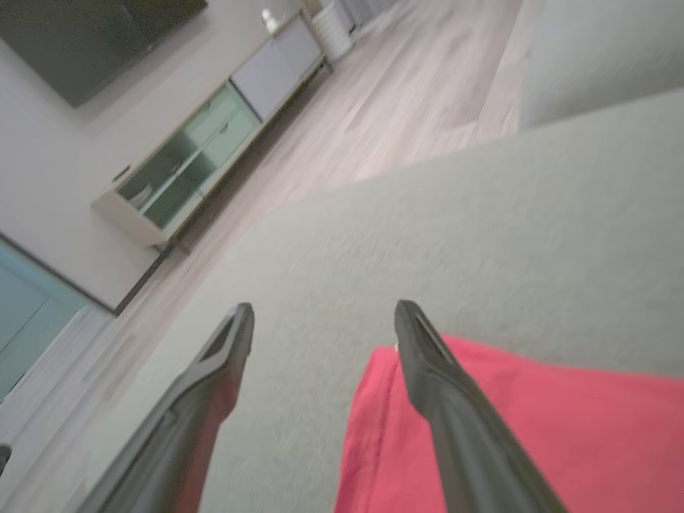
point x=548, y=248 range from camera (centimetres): 21.8
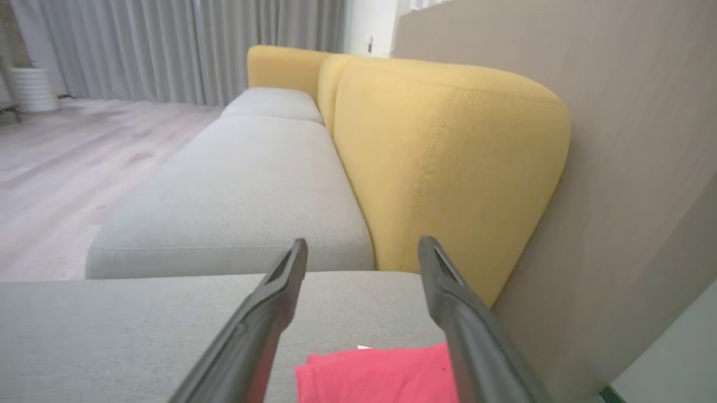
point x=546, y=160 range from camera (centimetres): 48.0
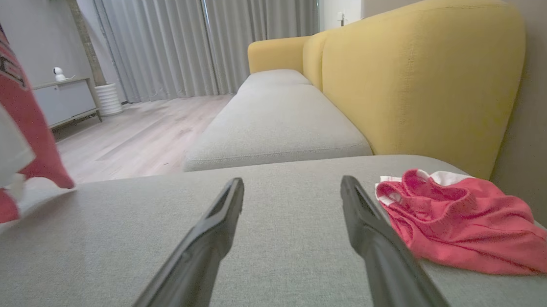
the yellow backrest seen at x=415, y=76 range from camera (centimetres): 53.3
